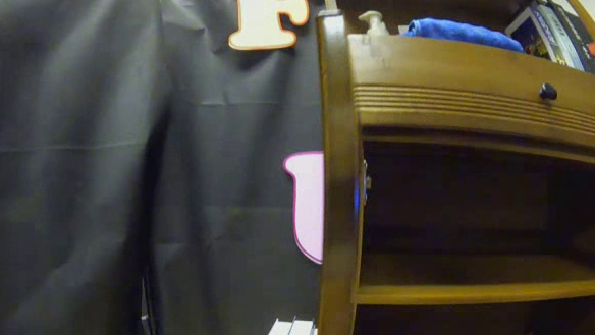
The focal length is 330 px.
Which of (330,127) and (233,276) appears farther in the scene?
(233,276)

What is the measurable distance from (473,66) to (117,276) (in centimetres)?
62.9

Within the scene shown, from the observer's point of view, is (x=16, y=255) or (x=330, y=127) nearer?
(x=330, y=127)

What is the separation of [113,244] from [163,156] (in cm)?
24.7

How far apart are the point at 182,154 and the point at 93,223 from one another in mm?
287

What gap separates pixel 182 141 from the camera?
2.226ft

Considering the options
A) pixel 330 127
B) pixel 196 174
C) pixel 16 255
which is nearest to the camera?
pixel 330 127

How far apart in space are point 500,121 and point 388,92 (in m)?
0.14

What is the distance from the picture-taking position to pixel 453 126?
0.33 meters

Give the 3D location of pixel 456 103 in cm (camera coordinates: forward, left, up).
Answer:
(33.6, -18.1, 9.0)

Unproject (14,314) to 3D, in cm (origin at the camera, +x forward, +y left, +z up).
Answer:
(26.2, 36.6, -19.7)

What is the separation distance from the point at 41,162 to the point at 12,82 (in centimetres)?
14.8

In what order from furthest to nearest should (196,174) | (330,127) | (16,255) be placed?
(196,174) → (16,255) → (330,127)

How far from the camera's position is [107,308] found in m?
0.42

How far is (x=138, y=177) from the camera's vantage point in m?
0.52

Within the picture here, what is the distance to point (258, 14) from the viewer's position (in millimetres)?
788

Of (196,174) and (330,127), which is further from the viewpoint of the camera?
(196,174)

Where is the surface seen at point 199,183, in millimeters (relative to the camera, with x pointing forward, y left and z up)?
(688, 213, -37)

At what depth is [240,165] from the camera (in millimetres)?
722

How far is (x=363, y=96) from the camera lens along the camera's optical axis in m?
0.36

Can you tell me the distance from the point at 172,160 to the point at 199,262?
0.26 m

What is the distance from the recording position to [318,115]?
0.77 metres

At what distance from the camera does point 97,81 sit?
0.47m
